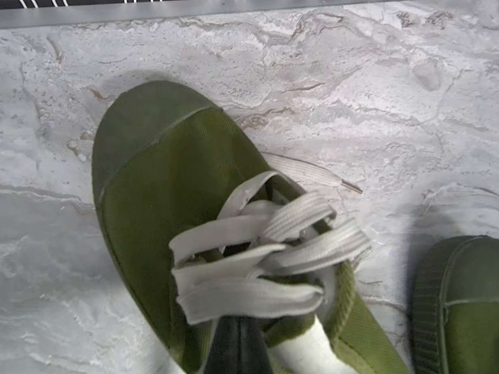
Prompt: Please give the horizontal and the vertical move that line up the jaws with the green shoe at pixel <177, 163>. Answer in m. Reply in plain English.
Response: I'd say 0.034 m left and 0.027 m up.

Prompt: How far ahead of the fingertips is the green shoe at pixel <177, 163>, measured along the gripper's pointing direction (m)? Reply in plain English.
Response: Around 0.073 m forward.

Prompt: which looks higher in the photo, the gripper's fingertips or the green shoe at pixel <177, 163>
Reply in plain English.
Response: In the photo, the green shoe at pixel <177, 163> appears higher than the gripper's fingertips.

